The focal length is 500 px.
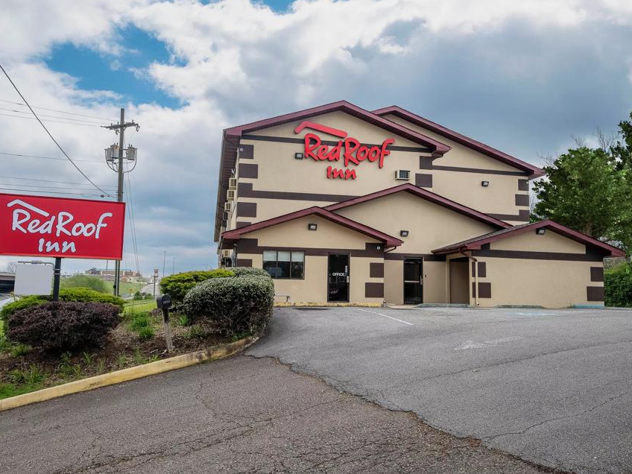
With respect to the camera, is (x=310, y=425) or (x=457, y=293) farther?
(x=457, y=293)

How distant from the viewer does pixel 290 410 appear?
620 cm

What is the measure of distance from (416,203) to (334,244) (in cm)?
546

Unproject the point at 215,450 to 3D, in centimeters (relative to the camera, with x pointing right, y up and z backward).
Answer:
(-104, -221, -515)

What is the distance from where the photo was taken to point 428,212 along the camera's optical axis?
78.0ft

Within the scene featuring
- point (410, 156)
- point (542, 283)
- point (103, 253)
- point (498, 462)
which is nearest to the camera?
point (498, 462)

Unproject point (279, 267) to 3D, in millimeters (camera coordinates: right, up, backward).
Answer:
(-1466, -1223, -20210)

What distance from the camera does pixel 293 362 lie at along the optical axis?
8.65 meters

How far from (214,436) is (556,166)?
36.2 metres

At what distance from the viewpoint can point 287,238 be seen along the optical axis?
20.3 m

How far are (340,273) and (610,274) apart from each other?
16868 millimetres

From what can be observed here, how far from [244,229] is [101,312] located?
9939mm

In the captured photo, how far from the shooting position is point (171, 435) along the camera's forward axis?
5731 millimetres

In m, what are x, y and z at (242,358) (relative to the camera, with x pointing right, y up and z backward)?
(-1.38, -2.27, -9.33)

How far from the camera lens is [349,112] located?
2512 cm

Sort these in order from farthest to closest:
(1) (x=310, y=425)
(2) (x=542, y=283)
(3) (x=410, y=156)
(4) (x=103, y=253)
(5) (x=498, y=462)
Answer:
1. (3) (x=410, y=156)
2. (2) (x=542, y=283)
3. (4) (x=103, y=253)
4. (1) (x=310, y=425)
5. (5) (x=498, y=462)

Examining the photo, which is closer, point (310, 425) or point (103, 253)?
point (310, 425)

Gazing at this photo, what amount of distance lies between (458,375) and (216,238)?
1690 inches

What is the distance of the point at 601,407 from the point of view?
566 cm

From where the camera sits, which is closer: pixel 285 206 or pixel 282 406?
pixel 282 406

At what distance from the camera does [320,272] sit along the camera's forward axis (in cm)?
2039

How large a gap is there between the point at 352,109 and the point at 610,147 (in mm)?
25404

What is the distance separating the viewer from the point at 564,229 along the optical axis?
70.0ft
